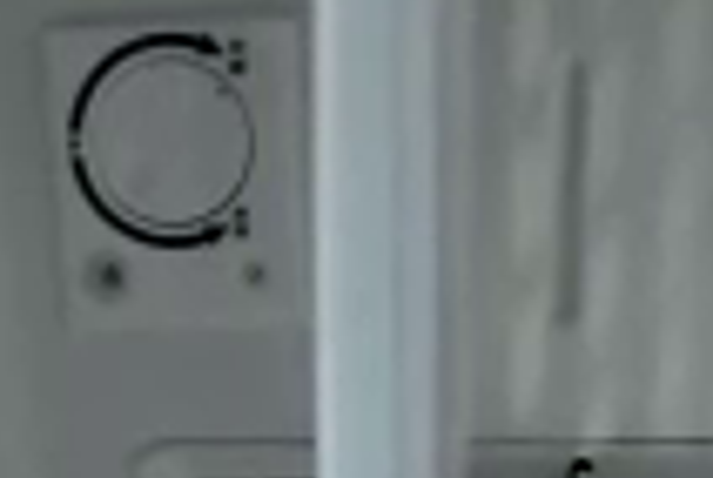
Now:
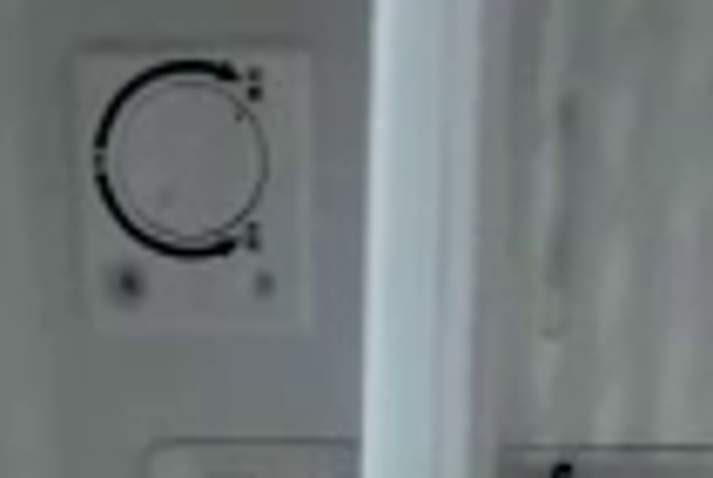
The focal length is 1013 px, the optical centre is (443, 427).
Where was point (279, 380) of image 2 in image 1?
[274, 376]
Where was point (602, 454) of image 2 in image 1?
[619, 449]
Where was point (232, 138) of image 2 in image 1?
[215, 116]
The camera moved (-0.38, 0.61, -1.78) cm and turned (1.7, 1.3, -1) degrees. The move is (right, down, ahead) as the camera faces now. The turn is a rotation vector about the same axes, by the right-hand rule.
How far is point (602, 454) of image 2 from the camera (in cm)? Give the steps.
Match in image 1: (619, 449)
Lens distortion: small
With the camera's turn undone = (619, 449) rotated by (-1.7, -1.3, 1) degrees = (595, 482)
Shift in y = 482 - 454 = 28 px
Pixels from centre = 482 - 427 = 55 px
Depth = (focal length * move down - pixels from centre * move ahead) / shift = (1013 * 0.61 - 55 * (-1.78)) / 28 = (617.93 - (-97.9)) / 28 = 715.83 / 28 = 25.6 cm
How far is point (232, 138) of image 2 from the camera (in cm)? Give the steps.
Match in image 1: (215, 116)
Lens distortion: too large to triangulate
Depth ~ 23.2 cm
